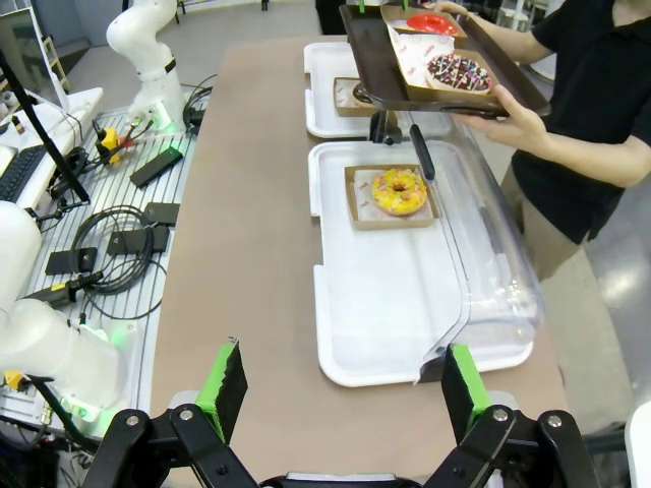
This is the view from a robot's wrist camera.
Which is the more distant of point (552, 154) and point (212, 71)?
A. point (552, 154)
B. point (212, 71)
B.
Which is the more distant of point (315, 28) and point (90, 126)?
A. point (90, 126)
B. point (315, 28)
B.
How far off is point (552, 154) from point (90, 126)?
A. 569.7 centimeters
B. 273.4 centimeters
C. 63.0 centimeters
D. 131.2 centimeters
D.
Find the distance between point (268, 247) and the camera.
A. 37.2 centimeters
B. 58.9 centimeters
B.
Depth estimate for point (447, 258), please.
A. 19.7 centimeters
B. 40.0 centimeters
C. 28.1 centimeters
D. 56.9 centimeters
D.
Depth estimate for point (225, 282), please.
A. 55.3 centimeters
B. 209.9 centimeters
C. 134.6 centimeters
D. 86.3 centimeters
A.
Estimate the real-world distance between point (225, 282) and point (268, 247).
A. 6.1 centimeters
B. 4.2 centimeters
C. 8.9 centimeters
C.
